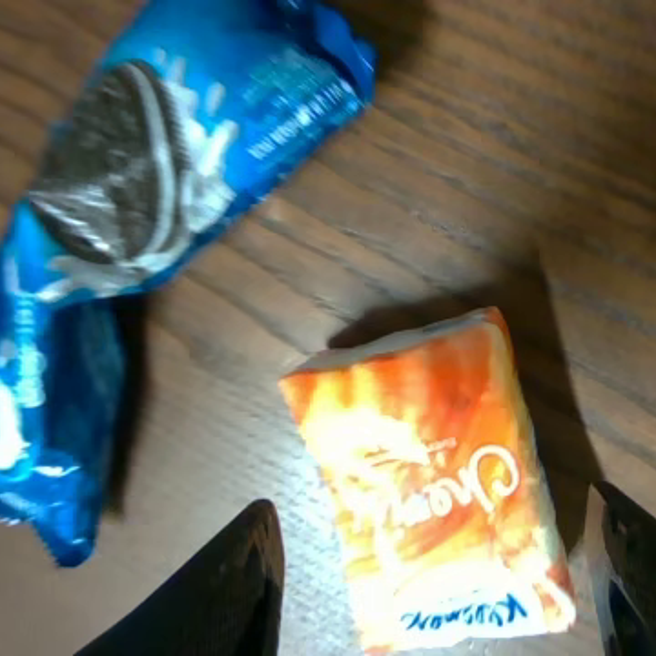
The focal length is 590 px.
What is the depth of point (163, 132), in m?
0.126
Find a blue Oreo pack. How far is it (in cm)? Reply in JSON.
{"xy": [230, 81], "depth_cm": 12.3}
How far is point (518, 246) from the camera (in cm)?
14.5
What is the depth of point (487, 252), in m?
0.147
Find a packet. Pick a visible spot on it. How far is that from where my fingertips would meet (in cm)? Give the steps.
Where the fingertips would meet: at (416, 542), depth ≈ 9.5 cm
Packet: at (409, 409), depth ≈ 12.8 cm
Ahead = object depth - fingertip depth = 12.8 - 9.5 = 3.3 cm
Right of the fingertips ≈ -0.2 cm
Down from the fingertips ≈ -1.7 cm
Total distance = sqrt(ahead^2 + right^2 + down^2) = sqrt(3.3^2 + (-0.2)^2 + (-1.7)^2) = 3.7 cm
